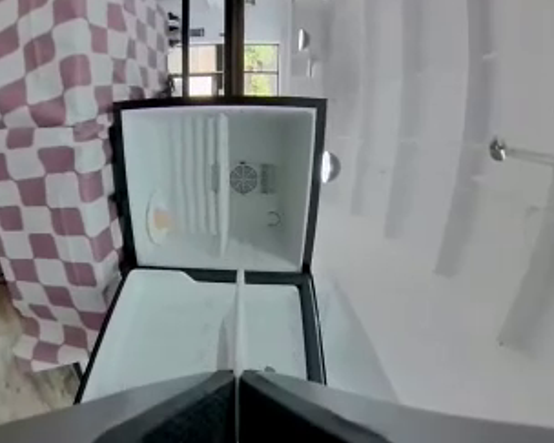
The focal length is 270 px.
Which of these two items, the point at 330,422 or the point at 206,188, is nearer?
the point at 330,422

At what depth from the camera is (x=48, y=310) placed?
545 mm

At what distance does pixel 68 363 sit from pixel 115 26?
86.8 cm

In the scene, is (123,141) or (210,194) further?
(210,194)

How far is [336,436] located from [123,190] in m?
0.638

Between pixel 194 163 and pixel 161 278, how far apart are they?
0.356 metres

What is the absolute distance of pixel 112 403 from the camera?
0.066 m

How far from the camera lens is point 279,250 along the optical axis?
0.734 metres

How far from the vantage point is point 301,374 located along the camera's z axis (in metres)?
0.454

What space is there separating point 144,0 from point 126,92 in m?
0.336

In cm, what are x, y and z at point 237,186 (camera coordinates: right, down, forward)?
(-11.1, -10.1, 78.1)

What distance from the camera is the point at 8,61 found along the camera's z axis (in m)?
0.366

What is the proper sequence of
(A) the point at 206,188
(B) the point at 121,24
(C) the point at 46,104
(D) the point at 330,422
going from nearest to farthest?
(D) the point at 330,422 < (C) the point at 46,104 < (B) the point at 121,24 < (A) the point at 206,188

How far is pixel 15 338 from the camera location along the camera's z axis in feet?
2.785

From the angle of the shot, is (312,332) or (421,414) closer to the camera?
(421,414)

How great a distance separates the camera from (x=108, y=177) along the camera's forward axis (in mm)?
547

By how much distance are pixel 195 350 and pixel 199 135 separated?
1.831 feet

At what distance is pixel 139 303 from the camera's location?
0.517 meters

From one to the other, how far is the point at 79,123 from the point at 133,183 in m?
0.187

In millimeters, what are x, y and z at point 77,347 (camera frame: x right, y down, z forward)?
(-528, 336, 574)

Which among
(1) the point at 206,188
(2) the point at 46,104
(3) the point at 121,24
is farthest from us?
(1) the point at 206,188

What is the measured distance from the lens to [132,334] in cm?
46.4

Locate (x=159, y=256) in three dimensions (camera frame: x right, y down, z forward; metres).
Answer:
(-0.304, 0.088, 0.665)
